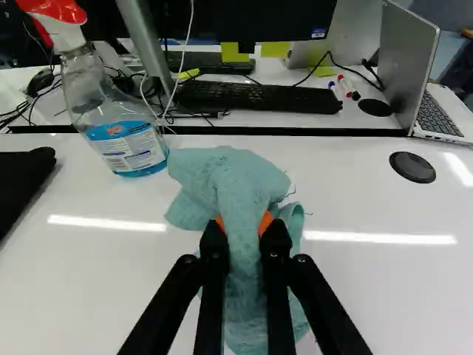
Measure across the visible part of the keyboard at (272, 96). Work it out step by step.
Real span: about 43.8 cm
Endpoints: (175, 95), (336, 98)
Span in pixels = sqrt((336 - 175)^2 + (98 - 95)^2) = 161 px
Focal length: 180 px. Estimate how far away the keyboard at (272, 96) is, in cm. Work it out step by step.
Depth = focal length * real span / span in pixels = 180 * 43.8 / 161 = 49.0 cm
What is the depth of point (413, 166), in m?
0.373
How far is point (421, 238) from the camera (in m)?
0.283
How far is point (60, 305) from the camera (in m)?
0.229
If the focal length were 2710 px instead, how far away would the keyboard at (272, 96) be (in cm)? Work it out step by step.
Depth = focal length * real span / span in pixels = 2710 * 43.8 / 161 = 737.3 cm
